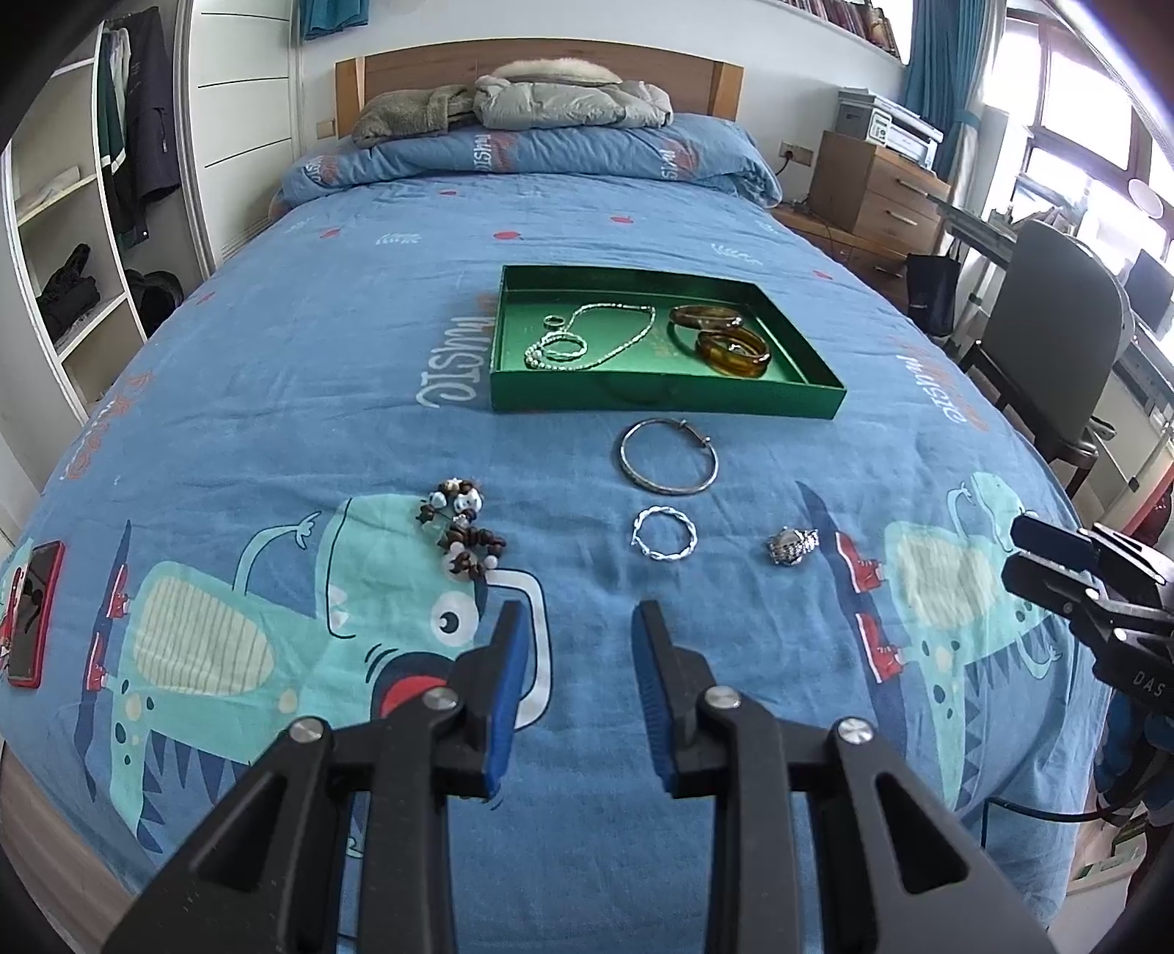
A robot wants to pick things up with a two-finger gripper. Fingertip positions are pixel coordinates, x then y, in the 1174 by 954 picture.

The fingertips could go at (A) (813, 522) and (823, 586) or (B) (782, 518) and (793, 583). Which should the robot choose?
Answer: B

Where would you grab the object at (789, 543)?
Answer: [[784, 521], [805, 576]]

